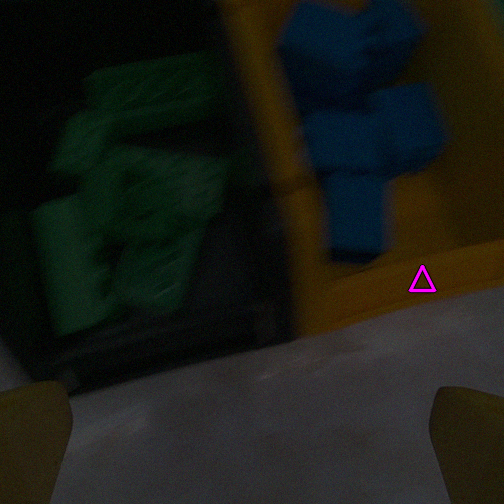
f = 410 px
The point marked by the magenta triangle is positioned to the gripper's right.
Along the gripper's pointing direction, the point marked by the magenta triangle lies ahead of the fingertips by 0.100 m.
